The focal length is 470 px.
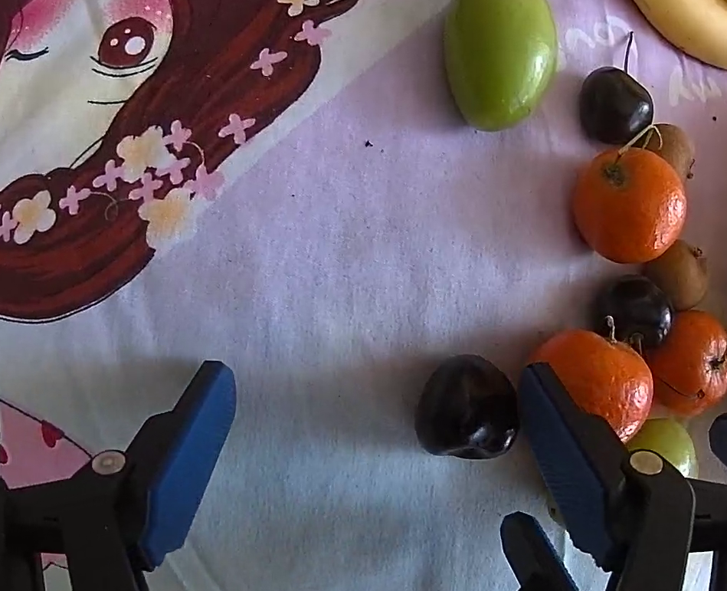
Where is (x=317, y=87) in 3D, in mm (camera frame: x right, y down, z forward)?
(-14, -62, 131)

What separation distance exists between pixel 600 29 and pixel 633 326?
0.382 ft

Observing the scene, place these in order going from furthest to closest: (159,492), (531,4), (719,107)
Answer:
1. (719,107)
2. (531,4)
3. (159,492)

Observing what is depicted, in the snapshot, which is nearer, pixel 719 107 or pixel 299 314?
pixel 299 314

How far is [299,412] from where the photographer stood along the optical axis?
0.421 ft

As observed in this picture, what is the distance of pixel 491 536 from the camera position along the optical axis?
13.4 cm

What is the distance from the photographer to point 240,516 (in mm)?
124

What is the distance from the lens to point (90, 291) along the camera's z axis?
12.1 centimetres

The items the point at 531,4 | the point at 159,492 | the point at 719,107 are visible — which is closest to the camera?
the point at 159,492

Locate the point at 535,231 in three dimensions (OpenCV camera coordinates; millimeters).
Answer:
(54, -19, 140)

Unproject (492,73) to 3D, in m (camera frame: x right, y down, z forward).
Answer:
(0.036, -0.061, 0.117)

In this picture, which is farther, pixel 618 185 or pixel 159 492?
pixel 618 185

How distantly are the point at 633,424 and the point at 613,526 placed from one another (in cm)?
5.8

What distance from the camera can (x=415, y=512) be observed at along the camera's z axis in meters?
0.131

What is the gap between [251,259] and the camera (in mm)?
128

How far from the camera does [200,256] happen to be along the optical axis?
12.6 cm

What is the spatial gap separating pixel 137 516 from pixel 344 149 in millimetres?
109

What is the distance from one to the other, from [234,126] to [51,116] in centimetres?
6.5

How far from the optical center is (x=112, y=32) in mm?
122

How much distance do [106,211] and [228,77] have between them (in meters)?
0.055

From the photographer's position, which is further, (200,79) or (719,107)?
(719,107)

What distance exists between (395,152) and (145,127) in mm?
77

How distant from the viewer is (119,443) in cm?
12.0
